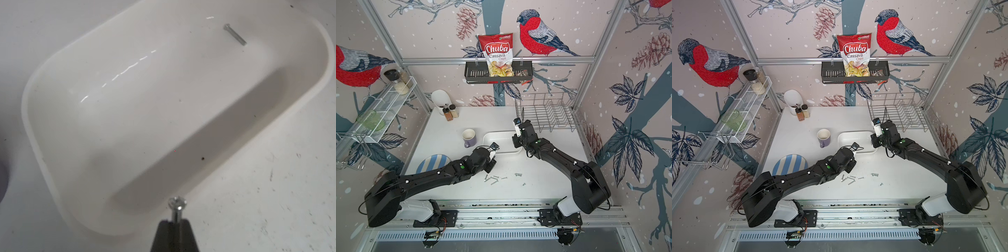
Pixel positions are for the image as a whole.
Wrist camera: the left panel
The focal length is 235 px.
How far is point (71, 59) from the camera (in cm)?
22.2
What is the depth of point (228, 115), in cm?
24.0
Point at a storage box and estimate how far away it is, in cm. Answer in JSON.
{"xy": [325, 61], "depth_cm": 18.8}
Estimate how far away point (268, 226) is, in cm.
19.9
